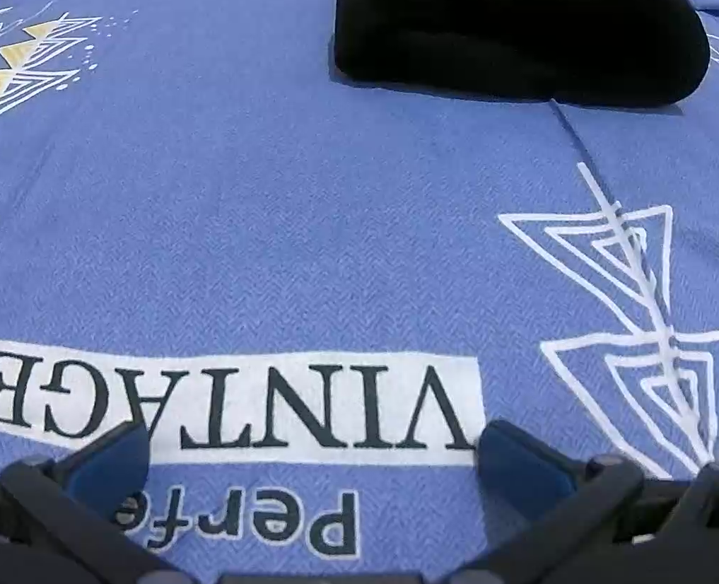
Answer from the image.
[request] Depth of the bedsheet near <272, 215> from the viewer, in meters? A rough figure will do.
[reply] Maybe 0.19m.
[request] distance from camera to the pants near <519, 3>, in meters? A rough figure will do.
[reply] The pants near <519, 3> sits about 0.22m away.
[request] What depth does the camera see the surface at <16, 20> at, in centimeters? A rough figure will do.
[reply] The depth is 32cm.
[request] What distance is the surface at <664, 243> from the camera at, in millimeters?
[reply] Depth: 191mm.
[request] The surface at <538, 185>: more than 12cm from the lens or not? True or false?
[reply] true
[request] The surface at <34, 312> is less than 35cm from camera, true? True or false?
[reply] true
